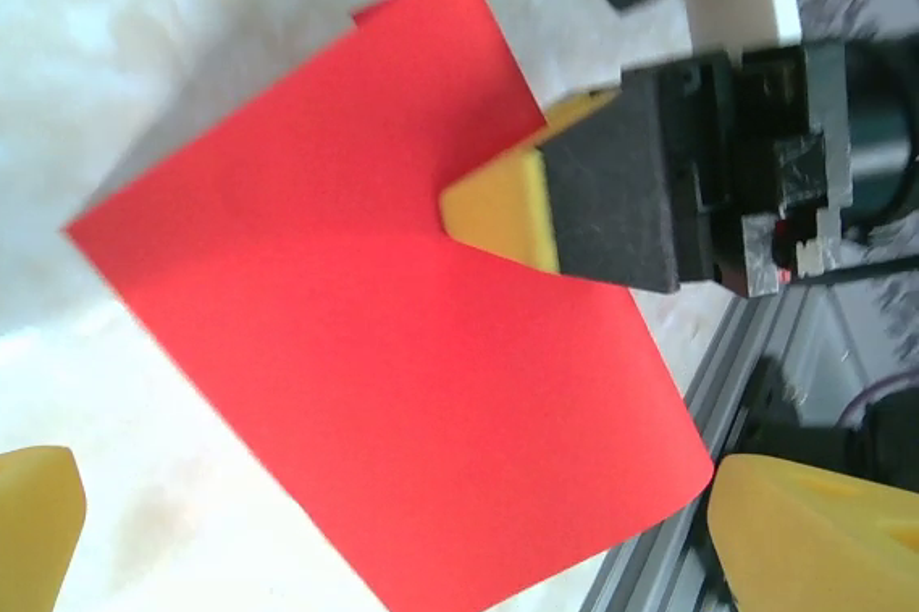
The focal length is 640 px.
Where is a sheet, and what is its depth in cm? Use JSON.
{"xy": [356, 343], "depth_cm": 19.4}
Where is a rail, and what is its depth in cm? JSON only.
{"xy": [725, 391], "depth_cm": 44.2}
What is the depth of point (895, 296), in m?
0.622
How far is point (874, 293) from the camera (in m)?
0.631
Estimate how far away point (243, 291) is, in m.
0.188
